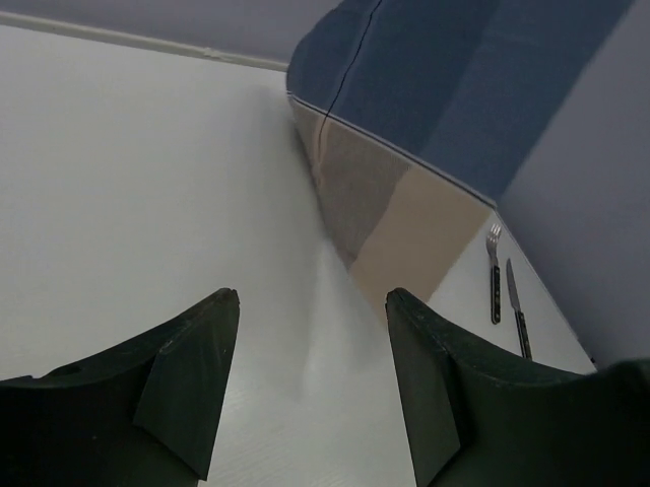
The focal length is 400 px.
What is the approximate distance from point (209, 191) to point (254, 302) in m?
0.150

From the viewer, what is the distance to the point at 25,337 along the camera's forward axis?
30.9 centimetres

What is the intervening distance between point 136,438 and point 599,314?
2.863 ft

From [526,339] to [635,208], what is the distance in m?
0.307

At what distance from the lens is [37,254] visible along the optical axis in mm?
345

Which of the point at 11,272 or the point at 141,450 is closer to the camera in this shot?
the point at 141,450

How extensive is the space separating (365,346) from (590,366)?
0.489 m

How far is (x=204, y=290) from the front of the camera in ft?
1.324

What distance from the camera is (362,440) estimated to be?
1.348ft

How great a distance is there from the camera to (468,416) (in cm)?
6.3

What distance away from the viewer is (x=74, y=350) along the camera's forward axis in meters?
0.319

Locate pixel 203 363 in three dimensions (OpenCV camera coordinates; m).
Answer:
(-0.033, 0.031, 0.106)

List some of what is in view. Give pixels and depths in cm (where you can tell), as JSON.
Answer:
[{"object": "mat", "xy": [428, 113]}, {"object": "fork", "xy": [495, 273], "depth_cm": 69.1}]

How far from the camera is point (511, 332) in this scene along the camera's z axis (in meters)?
0.635

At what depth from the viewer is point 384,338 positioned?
493mm

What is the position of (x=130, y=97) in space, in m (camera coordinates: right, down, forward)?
(-0.249, -0.191, 0.497)

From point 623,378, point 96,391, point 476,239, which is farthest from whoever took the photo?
point 476,239

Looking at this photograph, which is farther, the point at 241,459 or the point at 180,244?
the point at 180,244
